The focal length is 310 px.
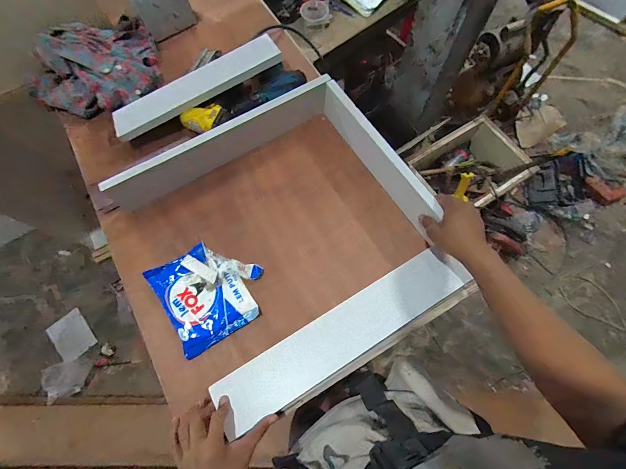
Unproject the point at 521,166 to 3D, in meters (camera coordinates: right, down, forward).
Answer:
(1.007, -0.330, 1.473)

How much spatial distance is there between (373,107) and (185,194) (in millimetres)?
1077

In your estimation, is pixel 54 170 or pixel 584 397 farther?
pixel 54 170

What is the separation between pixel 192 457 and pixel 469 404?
4.298 feet

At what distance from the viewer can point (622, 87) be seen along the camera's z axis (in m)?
1.70

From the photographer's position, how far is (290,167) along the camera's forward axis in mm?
672

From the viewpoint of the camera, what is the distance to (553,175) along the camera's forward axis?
1.58 m

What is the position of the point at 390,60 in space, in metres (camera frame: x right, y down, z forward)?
(0.330, -0.743, 1.299)

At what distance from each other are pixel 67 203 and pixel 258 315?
1.36m

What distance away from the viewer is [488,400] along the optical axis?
4.394 ft

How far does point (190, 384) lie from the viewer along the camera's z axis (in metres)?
0.52

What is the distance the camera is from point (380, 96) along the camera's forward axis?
1386 mm

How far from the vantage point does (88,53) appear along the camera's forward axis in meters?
0.68

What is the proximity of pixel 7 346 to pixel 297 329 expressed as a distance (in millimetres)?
1704

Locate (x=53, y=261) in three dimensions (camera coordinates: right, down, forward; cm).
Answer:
(-133.0, 13.8, 156.5)

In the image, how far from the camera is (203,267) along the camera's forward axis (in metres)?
0.58

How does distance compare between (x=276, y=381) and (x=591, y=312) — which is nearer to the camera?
(x=276, y=381)

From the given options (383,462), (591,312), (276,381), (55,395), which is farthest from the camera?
(591,312)

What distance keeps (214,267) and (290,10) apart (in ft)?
3.15

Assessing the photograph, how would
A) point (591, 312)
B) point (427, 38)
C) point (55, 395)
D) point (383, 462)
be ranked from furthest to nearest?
point (591, 312)
point (55, 395)
point (427, 38)
point (383, 462)

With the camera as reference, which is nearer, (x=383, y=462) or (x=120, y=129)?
(x=383, y=462)

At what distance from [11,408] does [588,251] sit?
2822mm

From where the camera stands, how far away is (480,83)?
1506 millimetres
